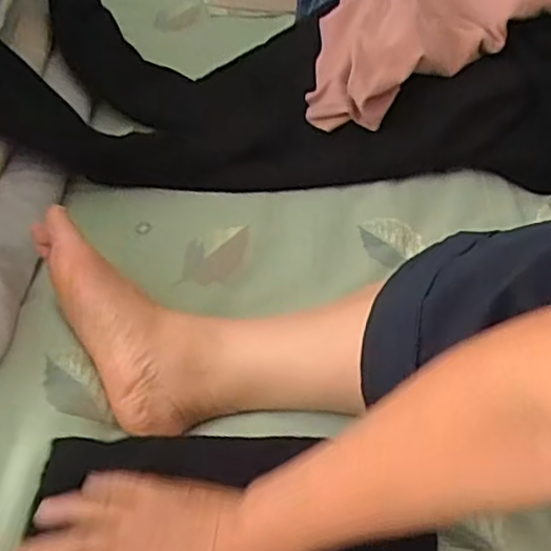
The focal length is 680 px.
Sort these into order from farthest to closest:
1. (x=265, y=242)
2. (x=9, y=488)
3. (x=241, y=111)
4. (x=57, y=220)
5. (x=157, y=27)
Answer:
(x=157, y=27) > (x=241, y=111) > (x=265, y=242) > (x=57, y=220) > (x=9, y=488)

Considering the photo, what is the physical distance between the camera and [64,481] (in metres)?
0.508

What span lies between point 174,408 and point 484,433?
1.039 feet

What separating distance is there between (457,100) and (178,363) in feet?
1.424

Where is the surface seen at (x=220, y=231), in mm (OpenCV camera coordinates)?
(-54, -44, 714)

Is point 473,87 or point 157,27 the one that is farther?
point 157,27

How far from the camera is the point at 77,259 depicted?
594mm

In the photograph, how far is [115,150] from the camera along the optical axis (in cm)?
75.1

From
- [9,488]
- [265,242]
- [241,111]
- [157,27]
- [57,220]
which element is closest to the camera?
[9,488]

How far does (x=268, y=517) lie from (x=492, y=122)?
21.35 inches

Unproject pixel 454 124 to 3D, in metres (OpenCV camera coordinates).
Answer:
(0.207, -0.174, 0.763)

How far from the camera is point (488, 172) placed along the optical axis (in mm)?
770

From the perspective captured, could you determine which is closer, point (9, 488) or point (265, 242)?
point (9, 488)

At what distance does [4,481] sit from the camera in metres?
0.521

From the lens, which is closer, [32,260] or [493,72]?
[32,260]

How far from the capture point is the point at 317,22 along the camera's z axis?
2.757 ft

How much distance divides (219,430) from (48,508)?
13.8 centimetres

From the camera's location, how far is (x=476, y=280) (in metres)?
0.469

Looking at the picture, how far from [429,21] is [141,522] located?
57.6 cm

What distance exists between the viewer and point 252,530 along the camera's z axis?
1.349ft

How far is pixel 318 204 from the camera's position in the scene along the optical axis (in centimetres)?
74.8

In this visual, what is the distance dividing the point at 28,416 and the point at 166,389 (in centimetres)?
10.6

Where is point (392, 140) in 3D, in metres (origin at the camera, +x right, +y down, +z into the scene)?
(0.135, -0.155, 0.768)
